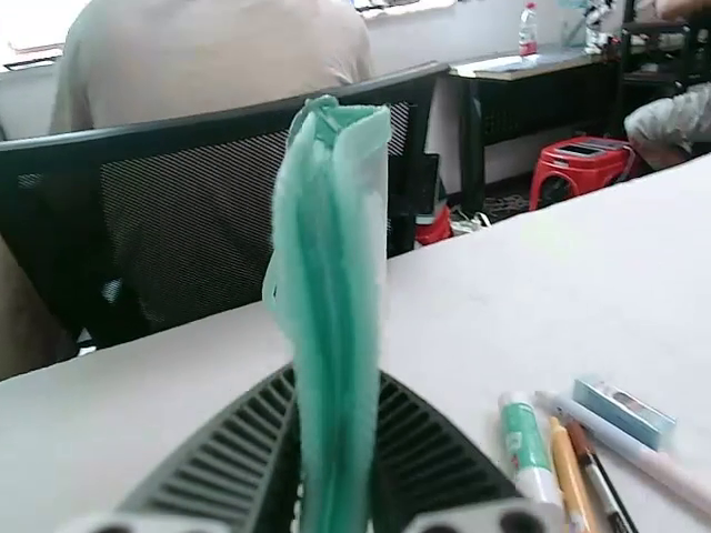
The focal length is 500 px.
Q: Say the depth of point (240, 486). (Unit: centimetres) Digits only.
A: 8.4
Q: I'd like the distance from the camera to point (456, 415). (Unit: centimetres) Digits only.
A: 31.8
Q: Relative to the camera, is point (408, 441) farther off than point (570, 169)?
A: No
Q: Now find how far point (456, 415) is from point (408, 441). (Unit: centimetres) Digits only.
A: 23.6
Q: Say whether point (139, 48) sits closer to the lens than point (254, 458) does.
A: No
